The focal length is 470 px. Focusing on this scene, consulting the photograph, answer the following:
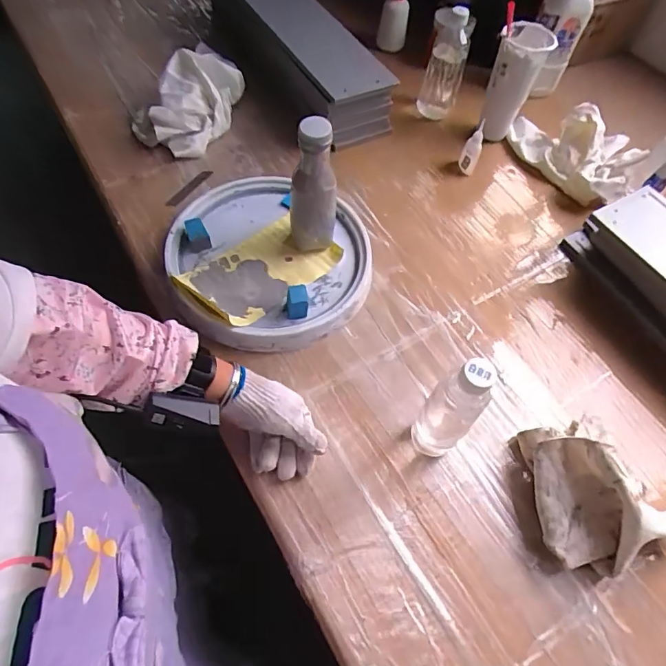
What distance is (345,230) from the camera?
72.7 centimetres

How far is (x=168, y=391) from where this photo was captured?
451 mm

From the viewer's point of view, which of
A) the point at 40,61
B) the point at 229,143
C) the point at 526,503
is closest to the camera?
the point at 526,503

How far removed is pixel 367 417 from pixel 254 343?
18.1cm

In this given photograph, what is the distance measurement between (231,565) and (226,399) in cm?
53.7

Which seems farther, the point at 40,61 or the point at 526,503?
the point at 40,61

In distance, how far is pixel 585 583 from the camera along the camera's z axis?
1.730ft

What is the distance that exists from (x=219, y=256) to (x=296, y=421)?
298 mm

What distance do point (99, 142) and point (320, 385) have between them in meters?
0.64

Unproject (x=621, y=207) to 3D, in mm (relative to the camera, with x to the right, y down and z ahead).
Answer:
(430, -187, 697)

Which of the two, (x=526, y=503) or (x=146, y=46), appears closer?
(x=526, y=503)

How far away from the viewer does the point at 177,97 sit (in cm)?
83.6

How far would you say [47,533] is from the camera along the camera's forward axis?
227 mm

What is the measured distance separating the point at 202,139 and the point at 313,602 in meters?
0.75

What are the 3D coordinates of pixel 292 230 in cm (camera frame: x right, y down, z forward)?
(-6.2, -15.6, 71.4)

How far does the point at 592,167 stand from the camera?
84.3 cm

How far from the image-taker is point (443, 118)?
3.072 feet

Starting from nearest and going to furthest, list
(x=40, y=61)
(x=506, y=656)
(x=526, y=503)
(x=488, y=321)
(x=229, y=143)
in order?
(x=506, y=656)
(x=526, y=503)
(x=488, y=321)
(x=229, y=143)
(x=40, y=61)

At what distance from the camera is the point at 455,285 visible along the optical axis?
72.8cm

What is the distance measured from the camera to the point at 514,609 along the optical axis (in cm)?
50.8

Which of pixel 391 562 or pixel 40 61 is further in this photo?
pixel 40 61

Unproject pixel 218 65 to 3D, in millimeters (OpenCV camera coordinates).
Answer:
(-216, -504, 883)

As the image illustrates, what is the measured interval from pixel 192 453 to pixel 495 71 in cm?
85.7
